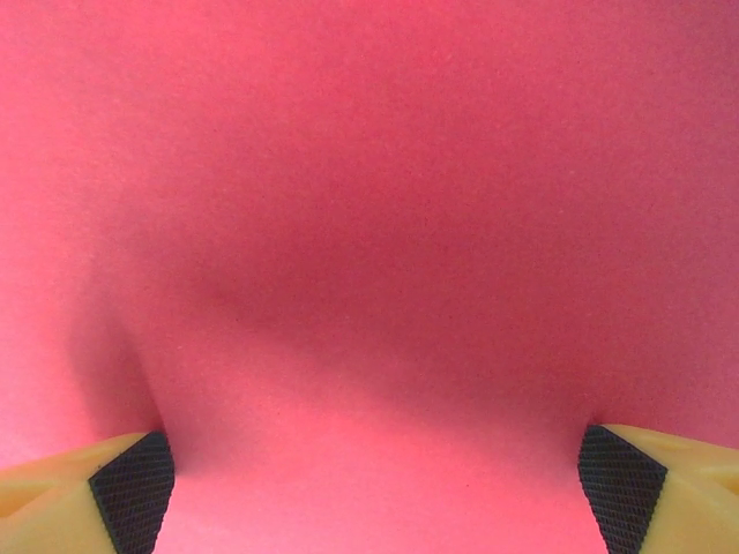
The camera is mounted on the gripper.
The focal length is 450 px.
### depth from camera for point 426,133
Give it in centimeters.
Approx. 6.8 cm

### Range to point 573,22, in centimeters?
Approx. 6.3 cm

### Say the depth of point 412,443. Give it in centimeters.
Approx. 9.2 cm

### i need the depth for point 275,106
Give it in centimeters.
Approx. 6.7 cm

